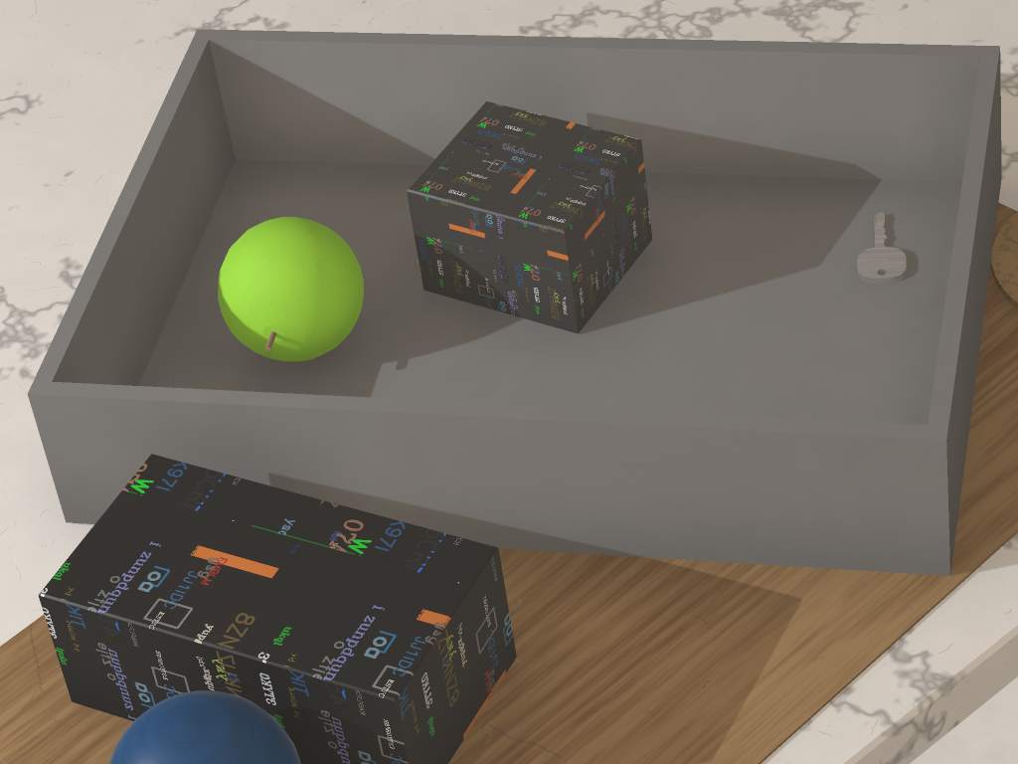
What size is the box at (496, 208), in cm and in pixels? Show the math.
Physical size ≈ 11.5 cm
Opposite edges: (411, 187), (646, 246)
Size in pixels = √((646 − 411)² + (246 − 187)²) = 242 px
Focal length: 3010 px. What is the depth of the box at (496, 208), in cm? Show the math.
Distance = focal length × physical size ÷ size in pixels = 3010 × 11.5 ÷ 242 = 143.0 cm
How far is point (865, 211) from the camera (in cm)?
139.3
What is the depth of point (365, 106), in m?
1.44
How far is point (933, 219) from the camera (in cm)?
138.3
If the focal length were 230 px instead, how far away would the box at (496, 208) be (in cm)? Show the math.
Distance = focal length × physical size ÷ size in pixels = 230 × 11.5 ÷ 242 = 10.9 cm
